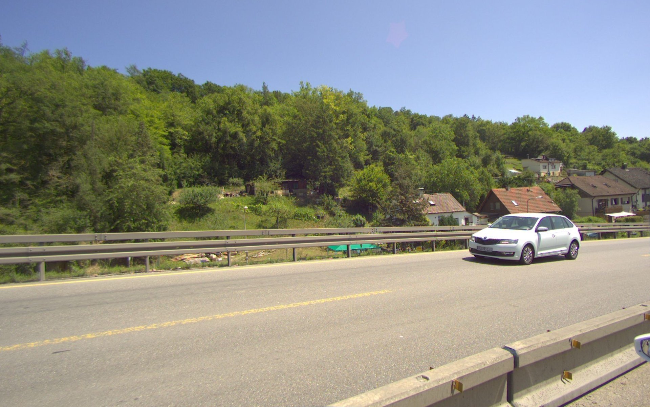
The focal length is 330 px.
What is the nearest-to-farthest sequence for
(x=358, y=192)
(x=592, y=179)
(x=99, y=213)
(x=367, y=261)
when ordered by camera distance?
(x=367, y=261)
(x=99, y=213)
(x=358, y=192)
(x=592, y=179)

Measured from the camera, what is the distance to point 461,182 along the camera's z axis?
216 ft

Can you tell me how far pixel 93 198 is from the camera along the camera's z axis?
3562 cm

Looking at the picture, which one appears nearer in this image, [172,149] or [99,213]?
[99,213]

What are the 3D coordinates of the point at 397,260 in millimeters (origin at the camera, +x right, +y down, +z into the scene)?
(1994, 1509, 9527)

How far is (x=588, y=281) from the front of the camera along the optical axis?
6.99m

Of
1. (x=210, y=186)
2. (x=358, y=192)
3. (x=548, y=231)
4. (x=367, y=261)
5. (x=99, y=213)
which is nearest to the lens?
(x=367, y=261)

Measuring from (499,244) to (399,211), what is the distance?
3119cm

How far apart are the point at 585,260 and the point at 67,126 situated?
2063 inches

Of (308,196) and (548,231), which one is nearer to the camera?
(548,231)

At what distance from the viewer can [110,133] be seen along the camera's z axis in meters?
41.3

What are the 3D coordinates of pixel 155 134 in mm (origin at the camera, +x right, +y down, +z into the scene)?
(-26275, -10509, 50889)

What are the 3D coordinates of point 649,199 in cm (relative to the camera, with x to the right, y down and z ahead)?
(7628, -134, 7908)

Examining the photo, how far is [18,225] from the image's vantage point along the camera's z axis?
116 feet

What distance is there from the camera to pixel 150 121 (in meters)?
55.3

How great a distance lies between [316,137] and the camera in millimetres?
65384

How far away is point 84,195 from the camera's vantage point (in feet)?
114

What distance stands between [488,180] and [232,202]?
2004 inches

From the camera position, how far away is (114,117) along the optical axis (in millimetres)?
43600

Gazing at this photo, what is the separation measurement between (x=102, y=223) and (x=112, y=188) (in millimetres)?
3842

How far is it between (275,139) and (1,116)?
4430 centimetres

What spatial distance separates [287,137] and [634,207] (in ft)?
250

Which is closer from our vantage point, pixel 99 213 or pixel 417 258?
pixel 417 258
